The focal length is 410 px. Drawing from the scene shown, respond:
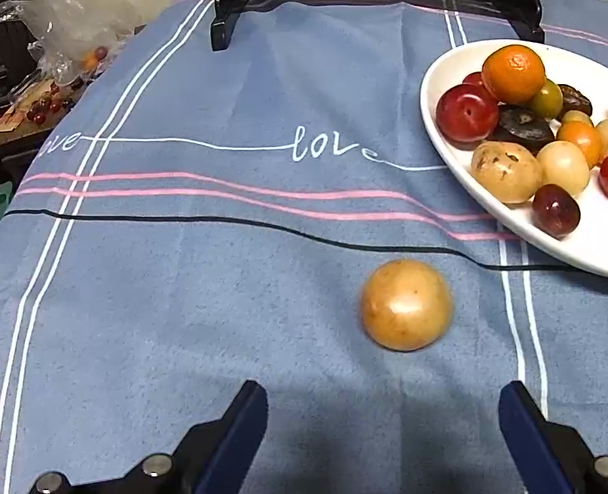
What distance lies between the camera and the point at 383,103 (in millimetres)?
293

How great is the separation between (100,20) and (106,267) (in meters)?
1.081

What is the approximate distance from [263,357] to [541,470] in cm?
14.8

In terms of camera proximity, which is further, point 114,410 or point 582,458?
point 114,410

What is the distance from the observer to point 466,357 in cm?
19.1

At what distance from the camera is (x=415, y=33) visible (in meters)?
0.361

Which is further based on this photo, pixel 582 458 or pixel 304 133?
pixel 304 133

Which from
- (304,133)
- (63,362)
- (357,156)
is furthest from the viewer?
(304,133)

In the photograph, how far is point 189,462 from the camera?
0.253ft

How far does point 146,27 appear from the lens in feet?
1.368

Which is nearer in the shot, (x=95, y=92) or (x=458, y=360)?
(x=458, y=360)

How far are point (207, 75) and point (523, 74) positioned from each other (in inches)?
10.52

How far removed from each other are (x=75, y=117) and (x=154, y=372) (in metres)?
0.254

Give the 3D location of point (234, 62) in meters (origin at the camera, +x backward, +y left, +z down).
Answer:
(-0.355, 0.072, -0.175)

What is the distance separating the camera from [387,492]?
15.3cm

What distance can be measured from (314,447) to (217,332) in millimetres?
77

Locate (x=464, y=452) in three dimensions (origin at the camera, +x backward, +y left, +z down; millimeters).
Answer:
(-160, -72, 96)

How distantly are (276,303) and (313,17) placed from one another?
0.330 meters

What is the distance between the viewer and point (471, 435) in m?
0.164

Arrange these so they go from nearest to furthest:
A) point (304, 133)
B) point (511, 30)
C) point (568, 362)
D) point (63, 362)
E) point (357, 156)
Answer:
point (568, 362) → point (63, 362) → point (357, 156) → point (304, 133) → point (511, 30)

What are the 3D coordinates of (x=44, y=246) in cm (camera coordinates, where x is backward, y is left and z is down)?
(-24.7, 18.9, -0.5)

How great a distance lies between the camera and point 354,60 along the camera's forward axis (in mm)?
329

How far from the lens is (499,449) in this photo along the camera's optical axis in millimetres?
158
